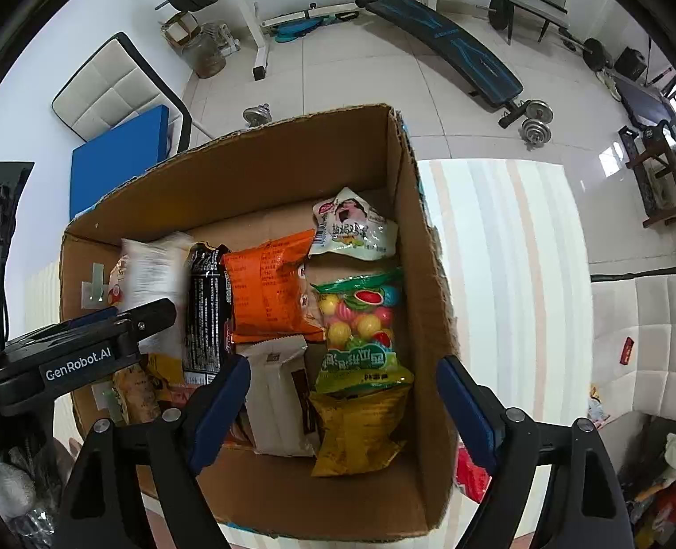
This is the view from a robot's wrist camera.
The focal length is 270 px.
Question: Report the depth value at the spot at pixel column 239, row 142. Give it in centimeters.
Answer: 13.7 centimeters.

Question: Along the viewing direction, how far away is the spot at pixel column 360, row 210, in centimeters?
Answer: 19.0 centimeters.

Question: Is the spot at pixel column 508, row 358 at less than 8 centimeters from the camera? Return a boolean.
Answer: False

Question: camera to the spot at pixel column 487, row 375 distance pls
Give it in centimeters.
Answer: 19.9 centimeters.

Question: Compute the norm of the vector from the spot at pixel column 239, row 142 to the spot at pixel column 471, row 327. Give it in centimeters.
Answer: 21.7 centimeters.

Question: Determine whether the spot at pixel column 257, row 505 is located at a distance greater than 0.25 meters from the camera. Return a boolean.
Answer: False

